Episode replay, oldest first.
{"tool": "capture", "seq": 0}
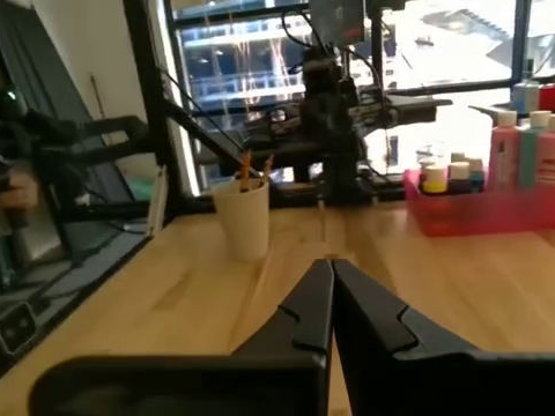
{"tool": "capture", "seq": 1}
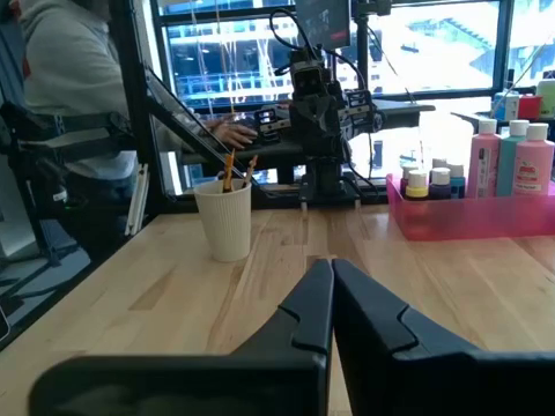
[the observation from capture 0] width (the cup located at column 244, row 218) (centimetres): 7.1
